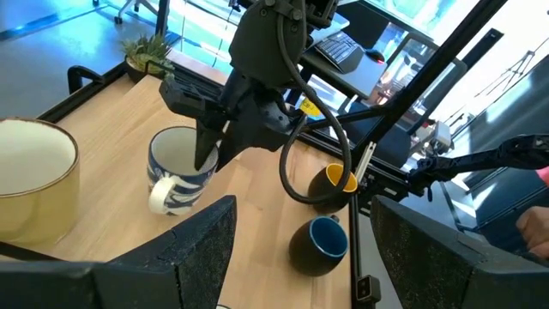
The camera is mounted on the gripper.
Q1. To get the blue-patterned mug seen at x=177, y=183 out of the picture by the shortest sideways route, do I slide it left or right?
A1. left

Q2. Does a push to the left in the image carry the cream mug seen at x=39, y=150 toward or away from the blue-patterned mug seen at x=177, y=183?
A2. away from

